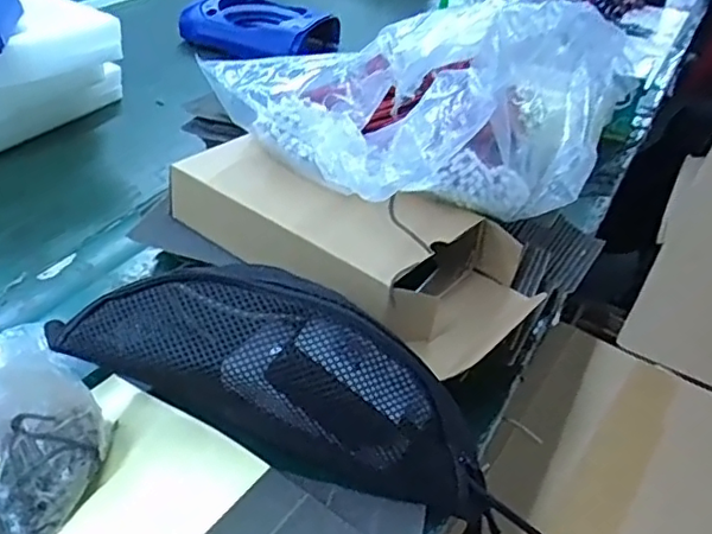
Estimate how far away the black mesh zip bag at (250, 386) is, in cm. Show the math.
Opposite edges: (95, 300), (487, 507)
Physical size ≈ 29.1 cm
Size in the image = sqrt((487 - 95)^2 + (507 - 300)^2) = 443 px
Focal length ≈ 700 px
Distance from the camera = focal length * physical size / size in the image = 700 * 29.1 / 443 = 46.0 cm
